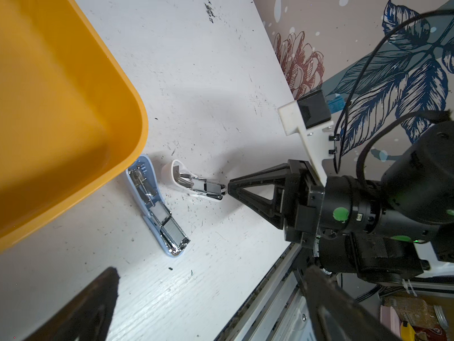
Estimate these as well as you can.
### What is the up/down distance the TCP must travel in the tool frame to align with the yellow tray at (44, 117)?
Go 4.7 cm up.

### Should you shift left or right to be lined up with the yellow tray?
I'm going with left.

### In this picture, how far from the camera is the yellow tray?
That's 17.2 cm.

